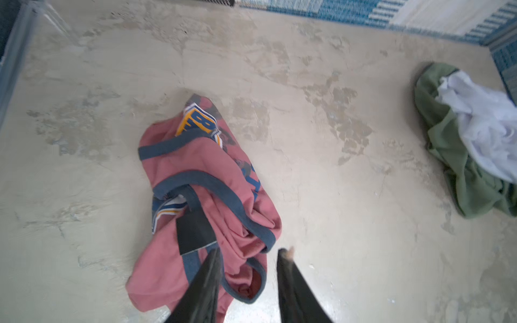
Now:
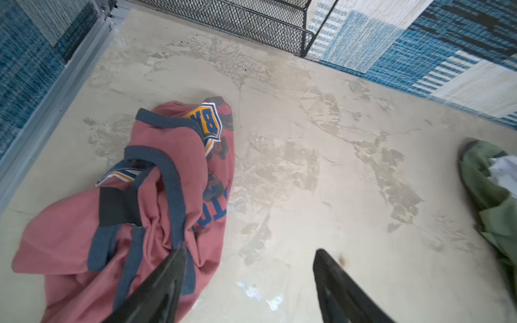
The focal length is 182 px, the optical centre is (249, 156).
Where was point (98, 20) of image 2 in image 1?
[22, 6]
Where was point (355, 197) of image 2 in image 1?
[306, 140]
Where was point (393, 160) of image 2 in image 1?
[345, 98]
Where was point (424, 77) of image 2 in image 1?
[378, 5]
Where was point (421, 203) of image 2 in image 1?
[372, 134]
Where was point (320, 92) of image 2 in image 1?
[267, 42]
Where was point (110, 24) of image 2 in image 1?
[33, 8]
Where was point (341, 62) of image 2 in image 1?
[289, 4]
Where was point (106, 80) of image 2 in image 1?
[41, 69]
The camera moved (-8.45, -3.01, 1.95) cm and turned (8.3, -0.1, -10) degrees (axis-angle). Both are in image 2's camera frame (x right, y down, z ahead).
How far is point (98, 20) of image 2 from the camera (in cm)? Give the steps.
Match in image 1: (22, 6)
Lens distortion: small, but non-square pixels can throw off triangulation
Estimated depth ≈ 38.1 cm
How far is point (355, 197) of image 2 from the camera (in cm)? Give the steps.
Match in image 1: (306, 140)
Lens distortion: small
Without the rotation = (306, 140) rotated by (-8.3, 0.1, 10) degrees = (306, 176)
Parallax in x = 306 - 355 = -49 px
Pixels from centre = 306 - 249 = 57 px
Depth = (focal length × move right - pixels from centre × move ahead) / parallax = (182 × (-8.45) - 57 × 1.95) / (-49) = (-1537.9 - 111.15) / (-49) = -1649.05 / (-49) = 33.7 cm
